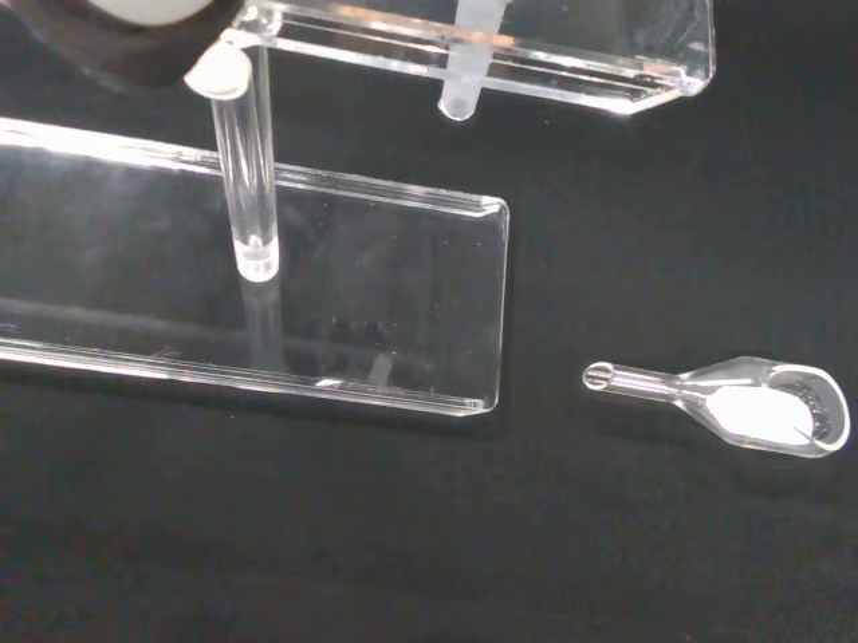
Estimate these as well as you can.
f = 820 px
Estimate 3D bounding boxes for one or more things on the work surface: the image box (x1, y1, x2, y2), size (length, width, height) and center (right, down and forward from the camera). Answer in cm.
- clear glass scoop: [583, 358, 850, 458], [10.3, 3.1, 2.2], [11.5, 3.1, 32.4] cm

